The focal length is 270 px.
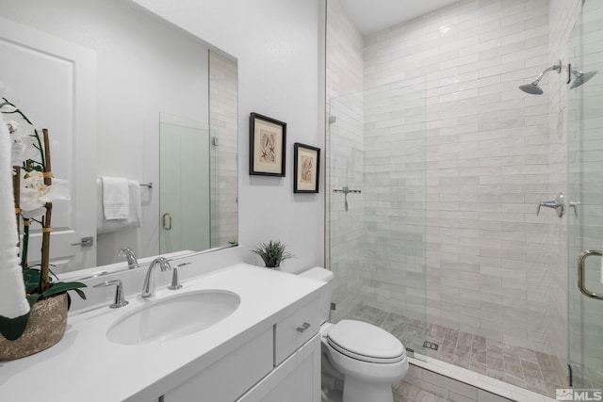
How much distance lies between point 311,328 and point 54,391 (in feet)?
2.59

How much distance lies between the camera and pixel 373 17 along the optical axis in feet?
8.41

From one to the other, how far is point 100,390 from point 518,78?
9.72ft

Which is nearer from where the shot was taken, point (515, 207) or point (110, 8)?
point (110, 8)

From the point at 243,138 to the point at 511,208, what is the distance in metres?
2.14

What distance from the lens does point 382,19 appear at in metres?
2.59

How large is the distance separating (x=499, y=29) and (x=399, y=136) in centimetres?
126

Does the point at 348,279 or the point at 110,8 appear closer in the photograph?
the point at 110,8

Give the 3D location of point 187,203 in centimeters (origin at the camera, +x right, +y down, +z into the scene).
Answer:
(-51, 1, 123)

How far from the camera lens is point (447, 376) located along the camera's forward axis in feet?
5.57

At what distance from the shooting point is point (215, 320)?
1.03 m

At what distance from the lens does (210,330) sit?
2.46 ft

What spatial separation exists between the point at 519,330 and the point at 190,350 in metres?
2.55

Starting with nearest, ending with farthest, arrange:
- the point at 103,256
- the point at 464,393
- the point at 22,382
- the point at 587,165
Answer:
the point at 22,382
the point at 103,256
the point at 587,165
the point at 464,393

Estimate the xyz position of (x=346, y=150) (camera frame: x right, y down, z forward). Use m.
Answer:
(0.37, -0.42, 2.26)

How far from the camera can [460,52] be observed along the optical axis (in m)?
2.36

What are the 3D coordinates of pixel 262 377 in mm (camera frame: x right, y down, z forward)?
(-122, 550, 848)

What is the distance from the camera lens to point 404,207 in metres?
2.03

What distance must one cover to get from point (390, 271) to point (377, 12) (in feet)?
7.59

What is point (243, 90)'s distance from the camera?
147 cm

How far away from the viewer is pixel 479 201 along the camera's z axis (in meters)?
2.28

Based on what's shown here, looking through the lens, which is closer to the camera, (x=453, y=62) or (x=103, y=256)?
(x=103, y=256)

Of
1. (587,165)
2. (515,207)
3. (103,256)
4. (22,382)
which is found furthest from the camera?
(515,207)
